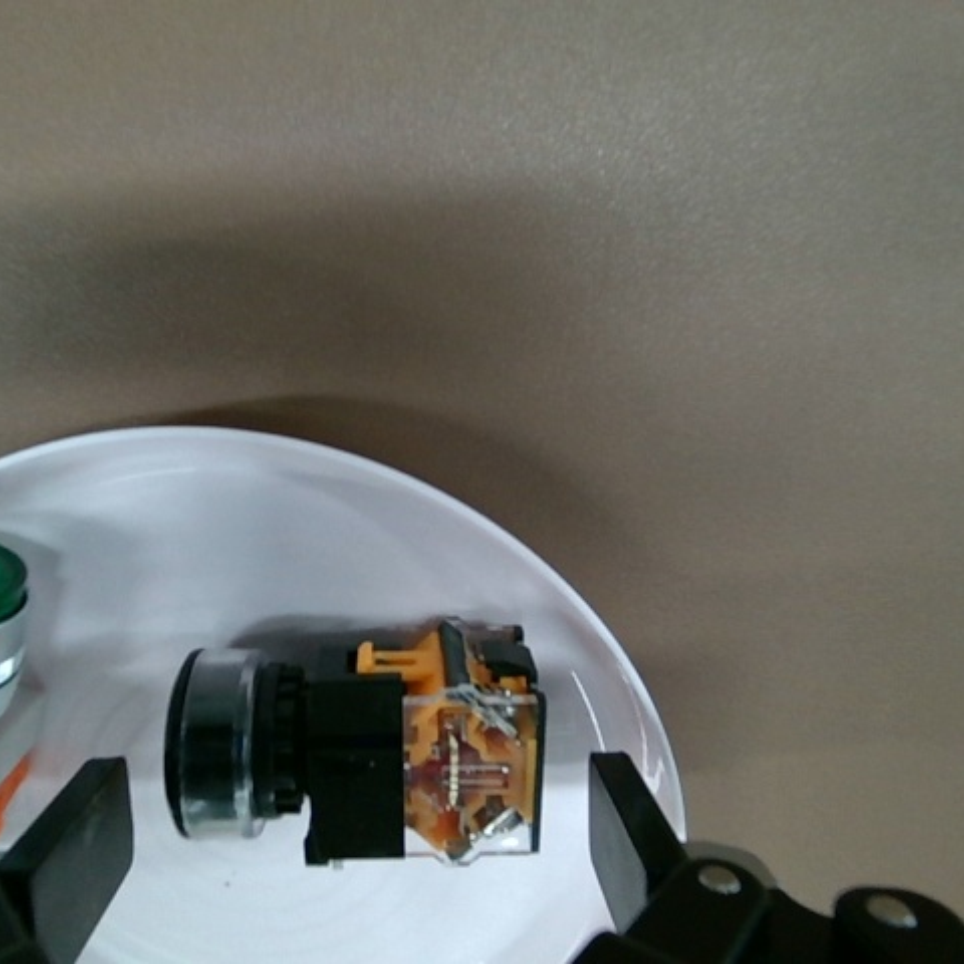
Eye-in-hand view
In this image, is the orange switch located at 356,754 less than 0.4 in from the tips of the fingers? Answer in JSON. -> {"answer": false}
